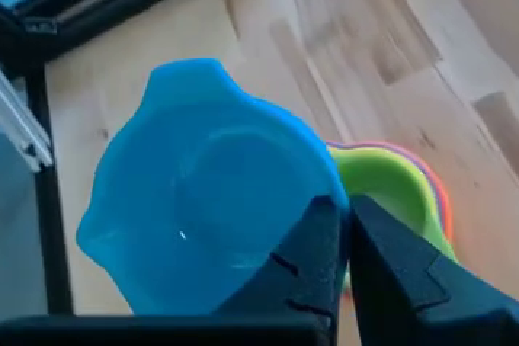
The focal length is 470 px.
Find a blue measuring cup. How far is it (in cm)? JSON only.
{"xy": [214, 169], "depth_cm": 12.2}
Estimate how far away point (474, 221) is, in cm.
28.4
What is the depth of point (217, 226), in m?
0.12
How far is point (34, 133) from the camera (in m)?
0.40
